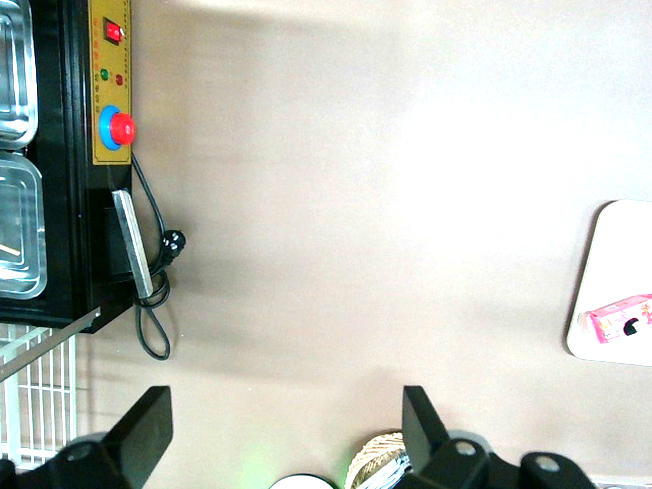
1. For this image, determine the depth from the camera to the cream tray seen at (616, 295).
The depth of the cream tray seen at (616, 295) is 61.7 cm.
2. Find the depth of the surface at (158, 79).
In camera coordinates, the surface at (158, 79) has a depth of 57.6 cm.
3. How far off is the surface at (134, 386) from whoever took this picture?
The camera sees the surface at (134, 386) at a depth of 68.4 cm.
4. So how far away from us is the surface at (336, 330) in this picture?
Measured from the camera, the surface at (336, 330) is 64.9 cm away.
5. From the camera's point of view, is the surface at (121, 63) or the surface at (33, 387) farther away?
From the camera's viewpoint, the farther of the surface at (33, 387) and the surface at (121, 63) is the surface at (33, 387).
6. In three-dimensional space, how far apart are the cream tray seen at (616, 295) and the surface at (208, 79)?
The real-world distance between the cream tray seen at (616, 295) and the surface at (208, 79) is approximately 70.8 cm.
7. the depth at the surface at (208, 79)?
The camera is separated from the surface at (208, 79) by 57.5 cm.
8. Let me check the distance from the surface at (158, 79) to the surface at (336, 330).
The distance separating the surface at (158, 79) and the surface at (336, 330) is roughly 46.9 cm.
